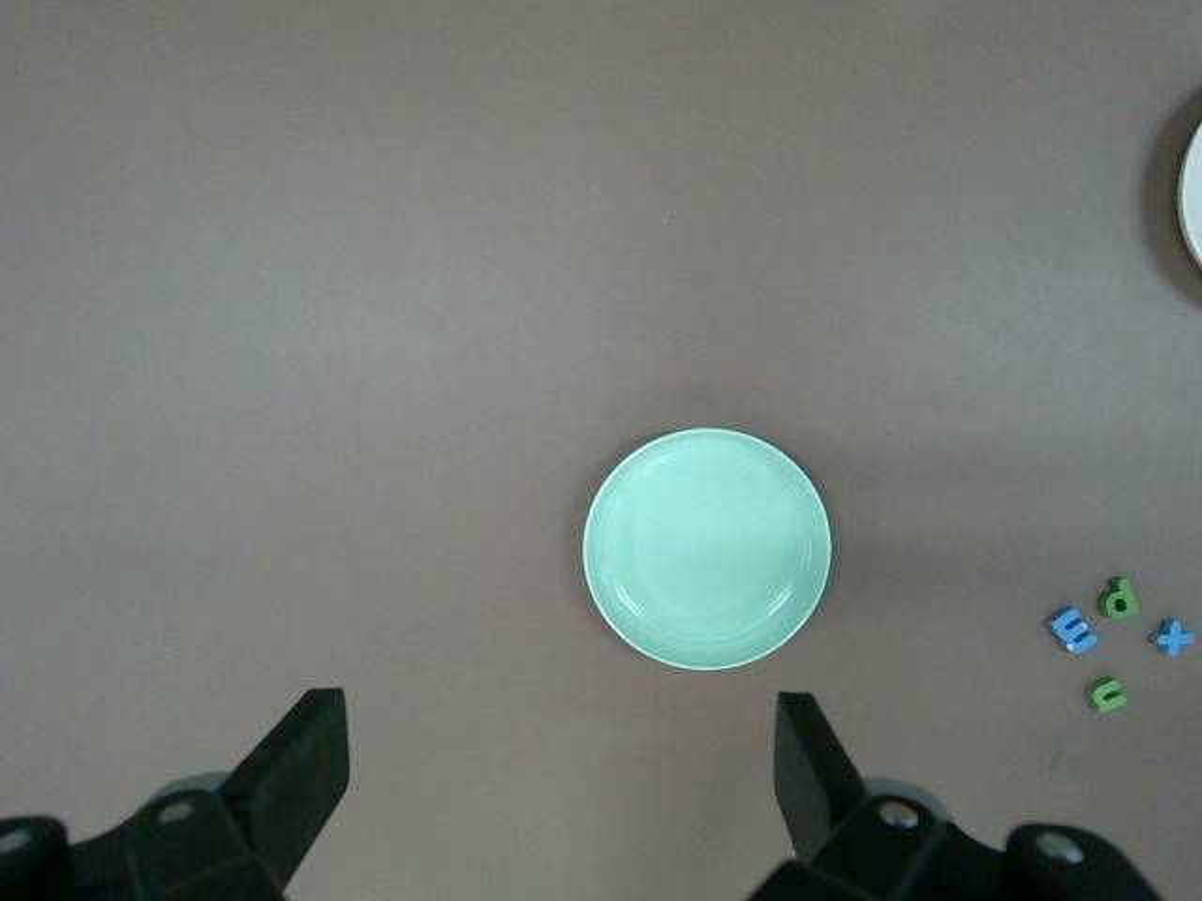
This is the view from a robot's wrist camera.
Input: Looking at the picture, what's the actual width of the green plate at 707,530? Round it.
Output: approx. 8 in
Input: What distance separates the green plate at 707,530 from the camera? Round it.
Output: approx. 24 in
